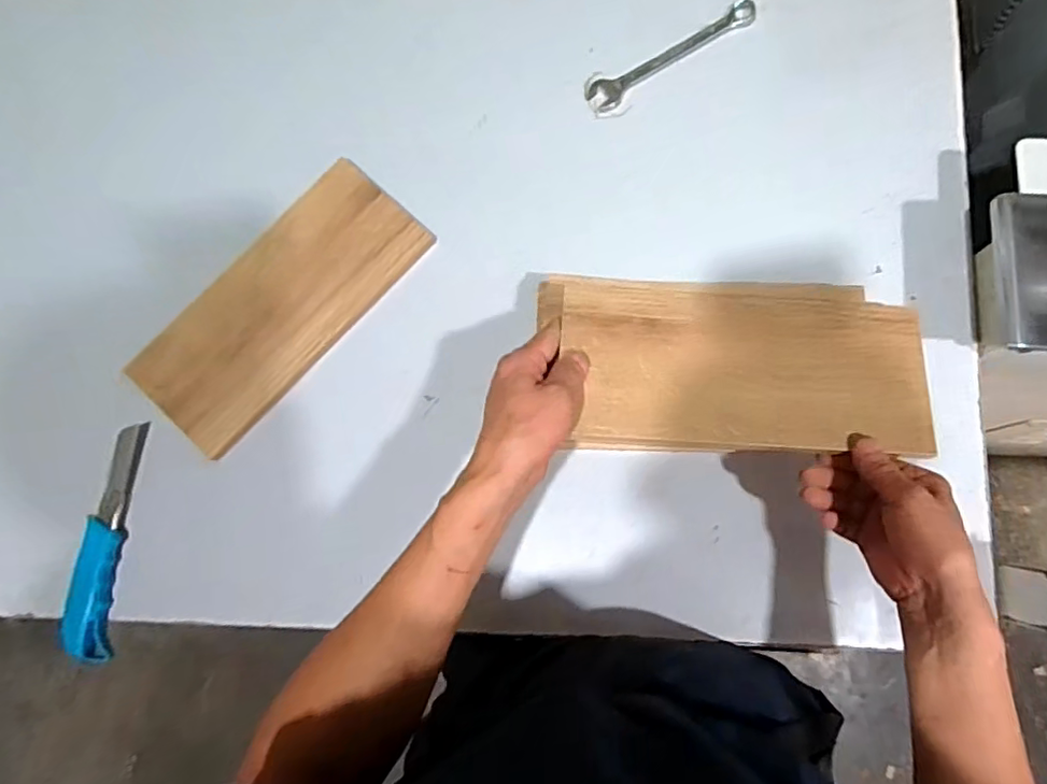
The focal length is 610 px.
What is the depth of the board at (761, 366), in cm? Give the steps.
Edges: (536, 326), (920, 336)
Real span across the view ≈ 31.6 cm
Span in pixels = √((920 - 536)² + (336 - 326)²) = 384 px
Depth = focal length · real span / span in pixels = 610 · 31.6 / 384 = 50.2 cm
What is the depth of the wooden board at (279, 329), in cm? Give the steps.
Edges: (166, 417), (389, 195)
Real span across the view ≈ 31.0 cm
Span in pixels = √((389 - 166)² + (417 - 195)²) = 315 px
Depth = focal length · real span / span in pixels = 610 · 31.0 / 315 = 60.0 cm
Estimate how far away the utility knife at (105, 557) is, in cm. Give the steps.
Edges: (126, 427), (86, 663)
Real span across the view ≈ 22.1 cm
Span in pixels = √((126 - 86)² + (663 - 427)²) = 239 px
Depth = focal length · real span / span in pixels = 610 · 22.1 / 239 = 56.4 cm
